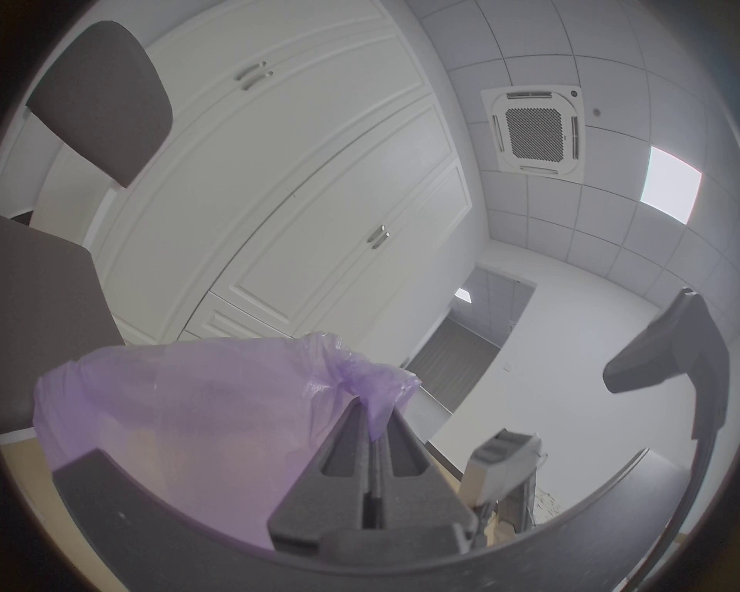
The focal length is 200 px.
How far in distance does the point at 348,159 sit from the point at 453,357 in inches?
238.82

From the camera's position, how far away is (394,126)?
2.281 ft

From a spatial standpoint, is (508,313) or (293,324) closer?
(293,324)

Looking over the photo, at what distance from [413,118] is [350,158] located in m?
0.406

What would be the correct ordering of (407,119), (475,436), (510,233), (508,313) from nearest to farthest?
(407,119)
(475,436)
(510,233)
(508,313)

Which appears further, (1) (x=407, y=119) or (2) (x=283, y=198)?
(1) (x=407, y=119)

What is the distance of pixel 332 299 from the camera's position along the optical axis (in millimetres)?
905

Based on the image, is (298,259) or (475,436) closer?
(298,259)

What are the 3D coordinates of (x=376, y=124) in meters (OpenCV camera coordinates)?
(0.027, -0.700, 0.652)

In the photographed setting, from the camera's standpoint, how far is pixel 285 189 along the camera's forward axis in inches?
23.39

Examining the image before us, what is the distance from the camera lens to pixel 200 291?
55.7cm

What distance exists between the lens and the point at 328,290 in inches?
34.31

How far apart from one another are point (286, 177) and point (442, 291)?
2.318 meters

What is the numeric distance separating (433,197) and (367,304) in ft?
2.270

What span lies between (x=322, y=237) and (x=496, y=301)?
4329mm

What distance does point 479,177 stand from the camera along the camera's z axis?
2.043 meters

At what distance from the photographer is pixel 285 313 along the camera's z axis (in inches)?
31.16

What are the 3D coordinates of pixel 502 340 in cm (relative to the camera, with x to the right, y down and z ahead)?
(369.3, 121.6, 488.7)

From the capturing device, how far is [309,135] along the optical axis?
0.550 metres

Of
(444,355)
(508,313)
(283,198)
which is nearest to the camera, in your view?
(283,198)

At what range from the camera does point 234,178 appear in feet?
1.599

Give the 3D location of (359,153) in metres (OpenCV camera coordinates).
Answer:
(-0.039, -0.561, 0.680)

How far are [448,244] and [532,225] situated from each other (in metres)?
1.190
